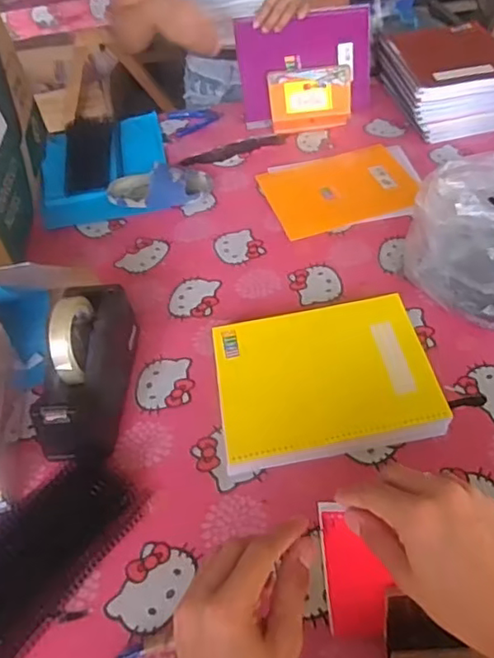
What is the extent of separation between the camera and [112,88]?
250.8 centimetres

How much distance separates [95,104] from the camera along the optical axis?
2.49m

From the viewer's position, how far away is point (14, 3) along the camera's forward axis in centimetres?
213.4

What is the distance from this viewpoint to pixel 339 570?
564 mm

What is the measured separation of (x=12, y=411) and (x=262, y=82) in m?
0.77

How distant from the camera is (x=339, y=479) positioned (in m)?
0.66

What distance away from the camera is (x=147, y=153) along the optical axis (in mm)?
1200

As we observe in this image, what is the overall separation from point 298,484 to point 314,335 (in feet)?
0.64

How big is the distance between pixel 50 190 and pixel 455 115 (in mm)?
767

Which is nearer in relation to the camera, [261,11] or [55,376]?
[55,376]

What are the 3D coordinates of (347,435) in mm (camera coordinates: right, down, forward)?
(117, 123, 684)

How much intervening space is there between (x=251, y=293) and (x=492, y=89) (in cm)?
61.5

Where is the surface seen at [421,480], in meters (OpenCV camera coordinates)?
(0.112, 0.096, 0.376)

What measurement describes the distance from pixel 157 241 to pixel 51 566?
53.1 cm

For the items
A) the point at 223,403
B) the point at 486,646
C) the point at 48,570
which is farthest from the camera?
the point at 223,403

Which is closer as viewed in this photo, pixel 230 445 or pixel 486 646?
pixel 486 646

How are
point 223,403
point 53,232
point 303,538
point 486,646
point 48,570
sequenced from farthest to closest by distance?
point 53,232
point 223,403
point 48,570
point 303,538
point 486,646

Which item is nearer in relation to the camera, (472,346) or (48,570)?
(48,570)

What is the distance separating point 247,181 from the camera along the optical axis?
106.6 cm

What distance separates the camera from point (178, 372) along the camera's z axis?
0.80 meters

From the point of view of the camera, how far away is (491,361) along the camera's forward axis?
0.73m

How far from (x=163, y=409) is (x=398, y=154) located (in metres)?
0.65

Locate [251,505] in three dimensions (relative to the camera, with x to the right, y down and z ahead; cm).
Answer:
(0.6, 19.0, 65.8)
